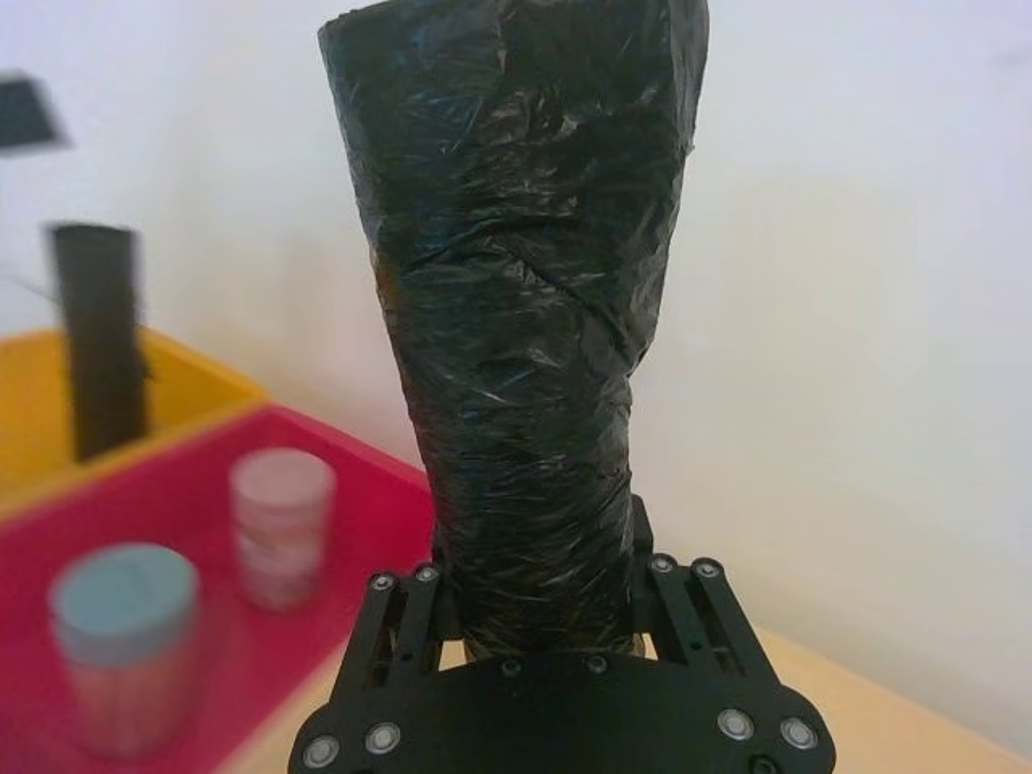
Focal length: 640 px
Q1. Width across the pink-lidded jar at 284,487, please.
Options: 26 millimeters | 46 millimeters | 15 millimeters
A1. 46 millimeters

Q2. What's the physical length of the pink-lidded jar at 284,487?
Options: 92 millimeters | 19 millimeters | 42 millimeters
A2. 92 millimeters

